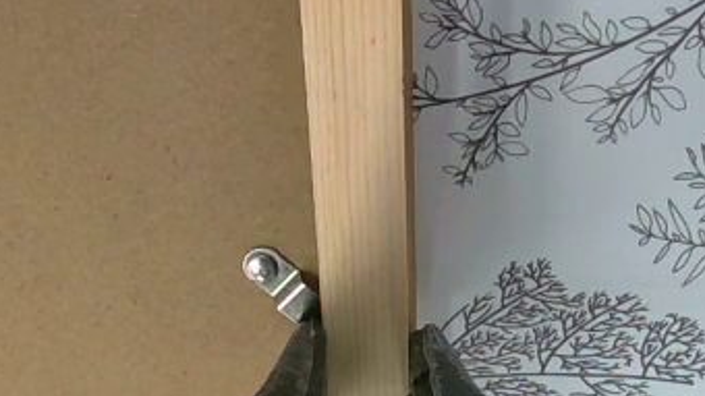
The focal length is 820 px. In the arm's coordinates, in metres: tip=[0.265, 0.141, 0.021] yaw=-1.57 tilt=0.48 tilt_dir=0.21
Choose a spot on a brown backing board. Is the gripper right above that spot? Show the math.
Brown backing board: pixel (15, 121)
Spot straight below the gripper: (370, 345)
Gap right in the picture ≈ -0.063 m
Gap up in the picture ≈ 0.039 m
Picture right, in the arm's axes = (cos(yaw), sin(yaw)) = (cos(-1.57), sin(-1.57)) = (0.001, -1.000)
Picture up, in the arm's axes = (-sin(yaw), cos(yaw)) = (1.000, 0.001)
Move = gap right × picture right + gap up × picture up = -0.063 × (0.001, -1.000) + 0.039 × (1.000, 0.001) = (0.039, 0.063) m
Target = tip + move = (0.265, 0.141) + (0.039, 0.063) = (0.304, 0.204) m
Distance to move = √(0.039² + 0.063²) = 0.074 m
Lined up (within 0.02 m)? 0.074 ≥ 0.02, so no
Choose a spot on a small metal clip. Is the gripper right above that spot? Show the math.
Small metal clip: pixel (268, 266)
Spot straight below the gripper: (370, 345)
Gap right in the picture ≈ -0.019 m
Gap up in the picture ≈ 0.013 m
Picture right, in the arm's axes = (cos(yaw), sin(yaw)) = (cos(-1.57), sin(-1.57)) = (0.001, -1.000)
Picture up, in the arm's axes = (-sin(yaw), cos(yaw)) = (1.000, 0.001)
Move = gap right × picture right + gap up × picture up = -0.019 × (0.001, -1.000) + 0.013 × (1.000, 0.001) = (0.013, 0.019) m
Target = tip + move = (0.265, 0.141) + (0.013, 0.019) = (0.278, 0.160) m
Distance to move = √(0.013² + 0.019²) = 0.023 m
Lined up (within 0.02 m)? 0.023 ≥ 0.02, so no
